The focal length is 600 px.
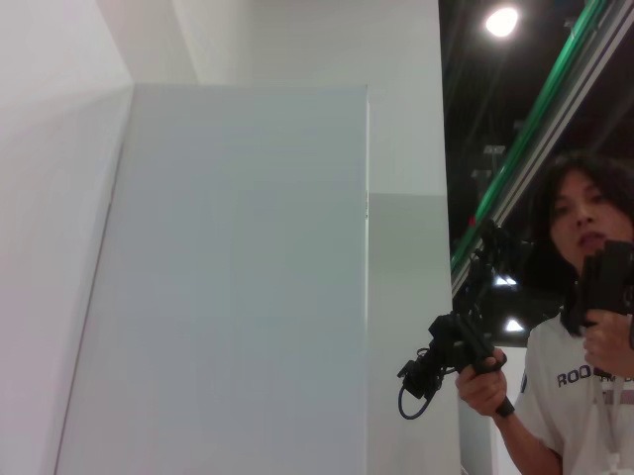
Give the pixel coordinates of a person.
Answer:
(581, 345)

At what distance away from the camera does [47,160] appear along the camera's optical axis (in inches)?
28.18

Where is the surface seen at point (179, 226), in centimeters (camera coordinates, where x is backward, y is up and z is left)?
(-87.4, 2.1, 18.9)

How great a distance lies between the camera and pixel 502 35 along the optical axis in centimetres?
383.4

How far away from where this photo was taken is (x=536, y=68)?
4.254 metres

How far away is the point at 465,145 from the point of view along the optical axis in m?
5.387

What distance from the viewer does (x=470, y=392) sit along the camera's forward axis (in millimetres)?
976

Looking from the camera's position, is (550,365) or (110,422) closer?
(110,422)

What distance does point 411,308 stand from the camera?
2.040 metres

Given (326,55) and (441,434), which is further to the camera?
(326,55)

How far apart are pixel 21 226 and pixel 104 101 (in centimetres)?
28.5

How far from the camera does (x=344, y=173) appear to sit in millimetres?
925

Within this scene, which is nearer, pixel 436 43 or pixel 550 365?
pixel 550 365

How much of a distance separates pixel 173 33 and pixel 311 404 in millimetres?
853

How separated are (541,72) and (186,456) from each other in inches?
165.01

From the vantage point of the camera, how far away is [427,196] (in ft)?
7.194

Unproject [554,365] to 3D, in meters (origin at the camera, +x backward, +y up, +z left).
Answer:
(-1.078, -0.222, -0.431)

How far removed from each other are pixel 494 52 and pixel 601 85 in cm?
73.8
